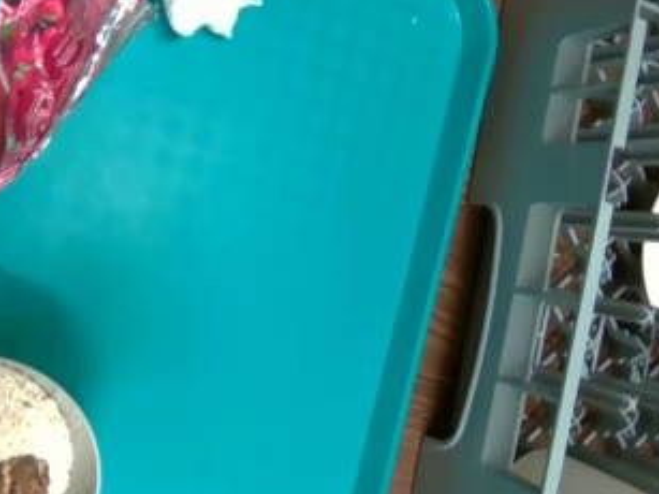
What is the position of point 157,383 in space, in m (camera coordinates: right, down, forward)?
(-0.093, 0.074, 0.369)

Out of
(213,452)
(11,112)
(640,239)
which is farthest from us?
(640,239)

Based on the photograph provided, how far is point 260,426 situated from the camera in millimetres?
399

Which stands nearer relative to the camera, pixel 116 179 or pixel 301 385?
pixel 116 179

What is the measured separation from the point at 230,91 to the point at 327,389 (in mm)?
181

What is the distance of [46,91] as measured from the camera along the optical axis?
319mm

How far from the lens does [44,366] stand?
34.3 centimetres

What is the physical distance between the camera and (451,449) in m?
0.427

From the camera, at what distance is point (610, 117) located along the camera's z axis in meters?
0.386

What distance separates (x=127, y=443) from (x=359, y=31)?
266 mm

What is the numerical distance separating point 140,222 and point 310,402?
0.147 m

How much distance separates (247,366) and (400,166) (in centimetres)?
15.1

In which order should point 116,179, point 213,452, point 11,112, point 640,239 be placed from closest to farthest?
point 11,112
point 116,179
point 213,452
point 640,239

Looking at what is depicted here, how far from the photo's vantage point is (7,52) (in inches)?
12.22

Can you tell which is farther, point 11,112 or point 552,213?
point 552,213

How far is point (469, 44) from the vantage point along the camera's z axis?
44.1 cm

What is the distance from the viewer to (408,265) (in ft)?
1.434

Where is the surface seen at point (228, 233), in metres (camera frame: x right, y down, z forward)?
(-0.056, -0.007, 0.383)

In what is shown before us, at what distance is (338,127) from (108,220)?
0.465 feet

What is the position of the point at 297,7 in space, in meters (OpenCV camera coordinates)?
(-0.019, -0.132, 0.392)

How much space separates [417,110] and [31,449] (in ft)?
0.944

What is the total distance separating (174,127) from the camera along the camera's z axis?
365 millimetres

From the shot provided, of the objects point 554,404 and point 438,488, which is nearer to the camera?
point 554,404
